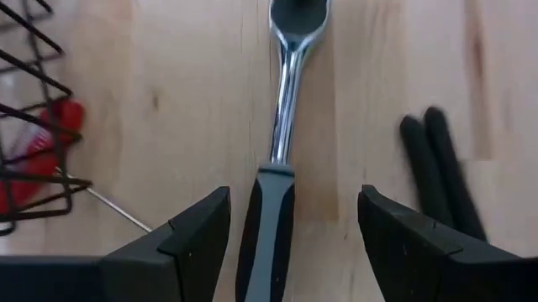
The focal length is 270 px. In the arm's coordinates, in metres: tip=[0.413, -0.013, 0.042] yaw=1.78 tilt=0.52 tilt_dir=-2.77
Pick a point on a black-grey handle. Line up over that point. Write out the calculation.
Black-grey handle: pixel (265, 231)
Spot straight below the gripper: (296, 200)
Gap right in the picture ~ -0.015 m
Gap up in the picture ~ -0.015 m
Picture right, in the arm's axes = (cos(yaw), sin(yaw)) = (cos(1.78), sin(1.78)) = (-0.208, 0.978)
Picture up, in the arm's axes = (-sin(yaw), cos(yaw)) = (-0.978, -0.208)
Move = gap right * picture right + gap up * picture up = -0.015 * (-0.208, 0.978) + (-0.015) * (-0.978, -0.208) = (0.018, -0.012) m
New position = tip + move = (0.413, -0.013) + (0.018, -0.012) = (0.431, -0.025) m
Distance to move = sqrt(0.018**2 + (-0.012)**2) = 0.022 m
Lined up before moving (within 0.02 m)? 0.022 >= 0.02, so no
